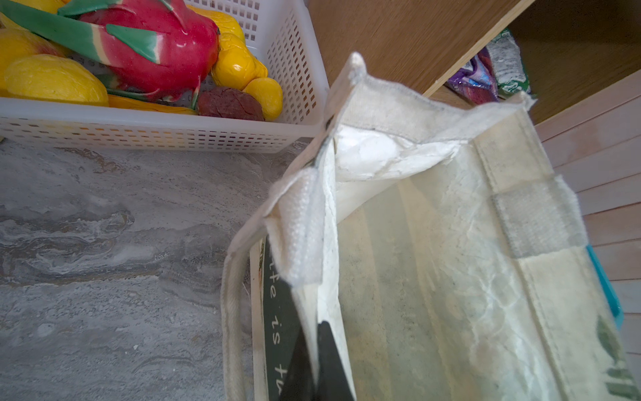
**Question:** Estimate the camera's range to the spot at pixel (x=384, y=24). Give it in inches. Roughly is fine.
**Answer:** 9in.

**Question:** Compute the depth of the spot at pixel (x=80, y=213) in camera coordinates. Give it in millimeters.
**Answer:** 229mm.

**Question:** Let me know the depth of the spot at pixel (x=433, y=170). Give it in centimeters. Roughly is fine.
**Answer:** 17cm.

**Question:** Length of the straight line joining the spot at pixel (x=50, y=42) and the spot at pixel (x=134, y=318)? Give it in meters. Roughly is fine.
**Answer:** 0.26m.

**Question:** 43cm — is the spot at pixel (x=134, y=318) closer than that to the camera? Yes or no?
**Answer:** Yes.

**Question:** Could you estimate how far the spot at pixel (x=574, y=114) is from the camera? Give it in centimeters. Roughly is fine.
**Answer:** 52cm.

